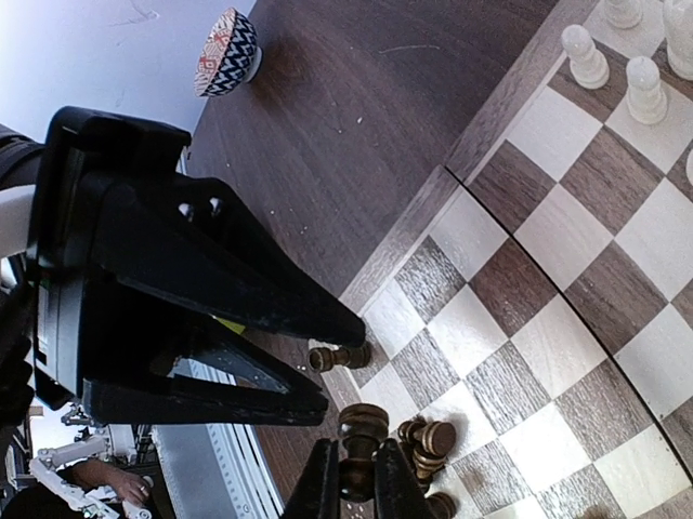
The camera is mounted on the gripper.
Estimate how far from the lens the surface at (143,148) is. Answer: 9.2 centimeters
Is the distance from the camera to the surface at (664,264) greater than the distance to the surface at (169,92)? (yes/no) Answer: no
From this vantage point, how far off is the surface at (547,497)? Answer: 11.2 centimeters
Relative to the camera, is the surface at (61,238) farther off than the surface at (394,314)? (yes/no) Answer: no
